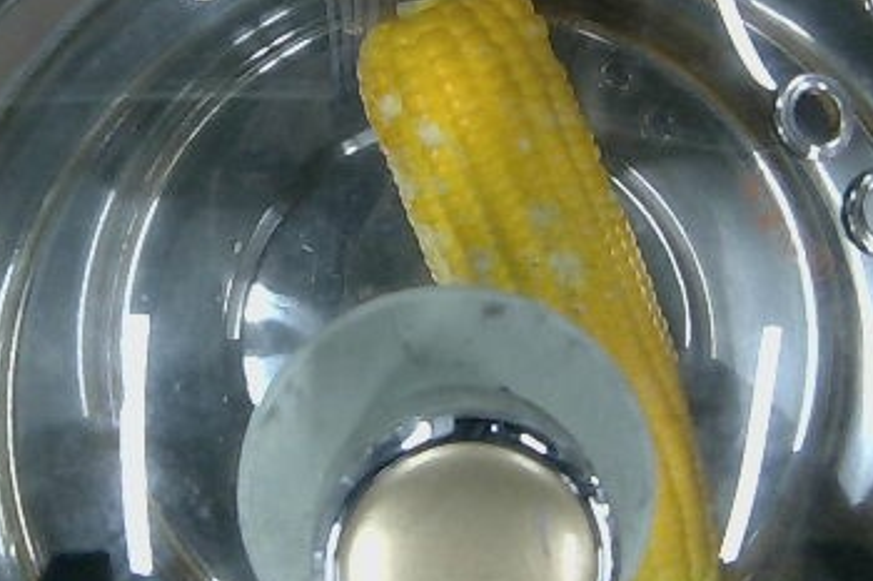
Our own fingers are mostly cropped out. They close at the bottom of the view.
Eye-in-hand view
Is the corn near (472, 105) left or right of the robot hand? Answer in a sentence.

To reach the corn near (472, 105), the hand has to go right.

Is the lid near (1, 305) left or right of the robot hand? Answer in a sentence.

To reach the lid near (1, 305), the hand has to go left.

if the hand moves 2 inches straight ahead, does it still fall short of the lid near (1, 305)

Yes.

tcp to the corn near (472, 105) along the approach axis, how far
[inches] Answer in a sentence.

The forward distance from the fingertips along the tool axis to the corn near (472, 105) is 4.2 inches.

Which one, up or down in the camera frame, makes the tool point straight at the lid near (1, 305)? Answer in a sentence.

For the fingers to point right at the lid near (1, 305), the wrist-cam view says move up.

